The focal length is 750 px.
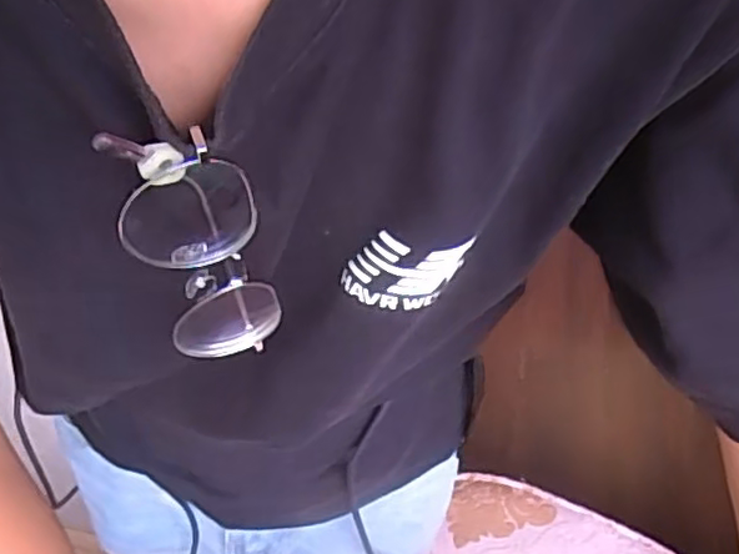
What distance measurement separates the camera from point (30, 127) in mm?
252

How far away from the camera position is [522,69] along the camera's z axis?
0.238 metres

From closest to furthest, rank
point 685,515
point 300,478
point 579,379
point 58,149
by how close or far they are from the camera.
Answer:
point 58,149
point 300,478
point 685,515
point 579,379

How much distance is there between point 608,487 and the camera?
155.0 centimetres

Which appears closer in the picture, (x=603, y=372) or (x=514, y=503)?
(x=514, y=503)

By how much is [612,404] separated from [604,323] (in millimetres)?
199

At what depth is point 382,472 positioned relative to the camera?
53.7 cm

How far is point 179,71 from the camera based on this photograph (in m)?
0.242

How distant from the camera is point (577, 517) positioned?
1019mm

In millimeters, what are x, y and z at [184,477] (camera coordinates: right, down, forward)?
(-130, 140, 525)

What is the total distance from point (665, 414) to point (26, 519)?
154.8cm

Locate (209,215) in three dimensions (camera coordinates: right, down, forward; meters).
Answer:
(-0.057, -0.022, 0.268)

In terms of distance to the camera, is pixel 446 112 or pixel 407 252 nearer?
pixel 446 112

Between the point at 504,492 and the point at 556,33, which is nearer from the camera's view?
the point at 556,33

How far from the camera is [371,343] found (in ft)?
1.082

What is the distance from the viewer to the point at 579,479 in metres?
1.559

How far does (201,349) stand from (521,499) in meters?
0.823

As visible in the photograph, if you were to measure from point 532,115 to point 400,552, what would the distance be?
459 mm

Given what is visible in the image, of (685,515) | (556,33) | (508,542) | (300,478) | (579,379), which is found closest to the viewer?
(556,33)

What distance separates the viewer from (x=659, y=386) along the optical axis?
1675 mm

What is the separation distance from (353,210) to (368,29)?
0.267 feet

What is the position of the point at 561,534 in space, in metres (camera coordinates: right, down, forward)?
(0.256, 0.344, 1.001)

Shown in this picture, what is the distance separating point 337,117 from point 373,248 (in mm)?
65
